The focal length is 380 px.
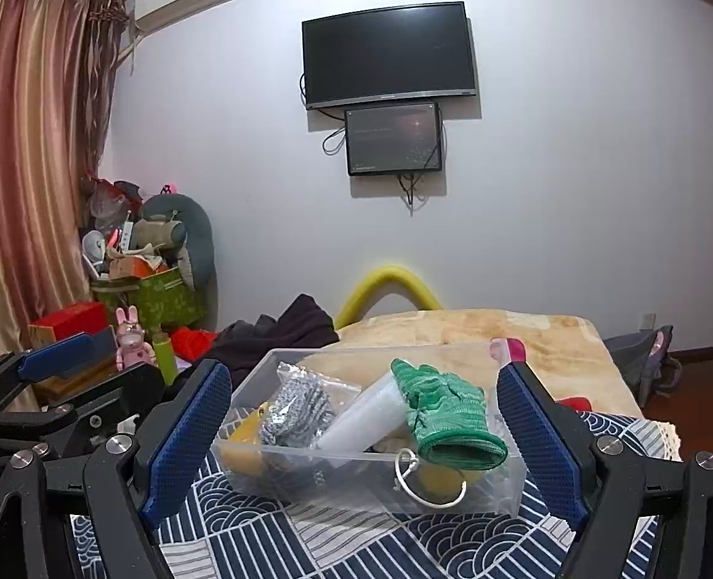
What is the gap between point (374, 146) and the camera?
1.472m

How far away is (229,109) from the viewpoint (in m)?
1.633

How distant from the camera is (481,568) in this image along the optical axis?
0.660 feet

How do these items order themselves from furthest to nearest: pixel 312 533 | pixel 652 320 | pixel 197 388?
pixel 652 320 > pixel 312 533 > pixel 197 388

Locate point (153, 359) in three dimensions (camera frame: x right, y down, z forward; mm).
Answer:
(-654, 232, 1090)

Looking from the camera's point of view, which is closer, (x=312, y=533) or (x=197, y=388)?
(x=197, y=388)

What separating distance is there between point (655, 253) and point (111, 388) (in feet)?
6.280

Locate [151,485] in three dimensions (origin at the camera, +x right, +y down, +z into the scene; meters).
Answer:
(-0.044, 0.043, 0.066)

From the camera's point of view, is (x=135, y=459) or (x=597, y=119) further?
(x=597, y=119)

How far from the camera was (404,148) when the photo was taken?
1444mm

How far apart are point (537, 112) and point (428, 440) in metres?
1.559

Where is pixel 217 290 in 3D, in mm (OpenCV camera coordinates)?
(-731, 12, 1919)

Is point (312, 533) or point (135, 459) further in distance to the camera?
point (312, 533)

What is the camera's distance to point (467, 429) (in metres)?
0.202

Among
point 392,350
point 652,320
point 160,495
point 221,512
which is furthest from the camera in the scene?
point 652,320

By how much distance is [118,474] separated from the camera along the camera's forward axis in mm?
64

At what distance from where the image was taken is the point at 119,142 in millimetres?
1827

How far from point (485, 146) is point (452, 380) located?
1.406 m

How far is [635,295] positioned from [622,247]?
252 millimetres

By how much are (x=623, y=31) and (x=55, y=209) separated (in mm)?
2793

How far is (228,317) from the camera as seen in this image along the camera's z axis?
1.952 metres

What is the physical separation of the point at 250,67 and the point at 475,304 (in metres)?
1.532

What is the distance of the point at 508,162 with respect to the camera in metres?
1.420
